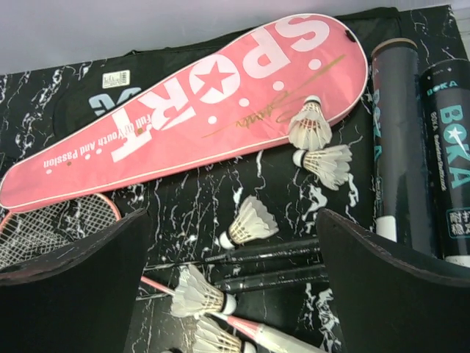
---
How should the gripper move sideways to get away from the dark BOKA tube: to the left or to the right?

left

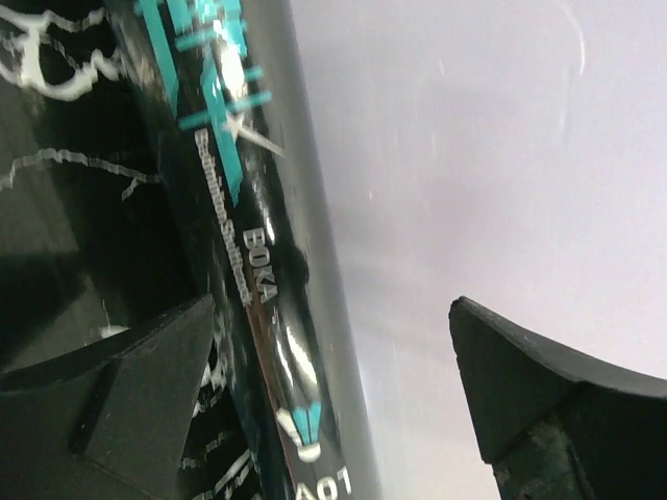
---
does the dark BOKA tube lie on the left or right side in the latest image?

left

